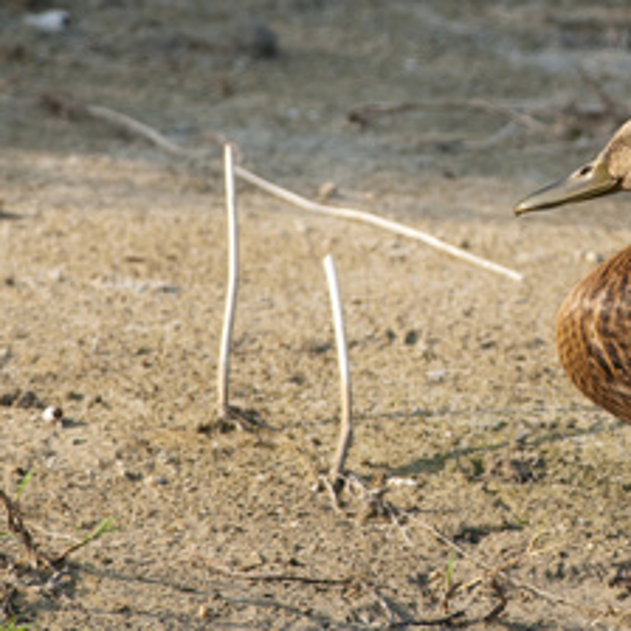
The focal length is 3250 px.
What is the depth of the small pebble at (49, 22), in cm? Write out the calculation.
Edge pixels: (23, 20), (69, 20)
Real span ≈ 20.7 cm
Span in the image = 69 - 23 = 46 px
Depth = focal length * real span / span in the image = 3250 * 20.7 / 46 = 1462.5 cm
